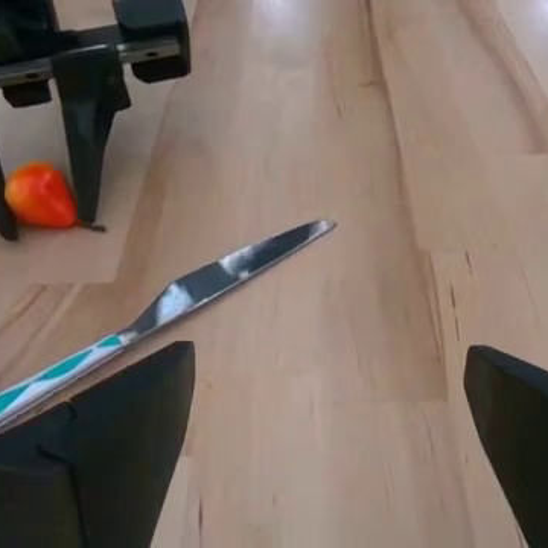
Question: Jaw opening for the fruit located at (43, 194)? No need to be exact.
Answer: about 3 centimetres

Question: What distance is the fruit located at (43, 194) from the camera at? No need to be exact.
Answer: about 24 centimetres

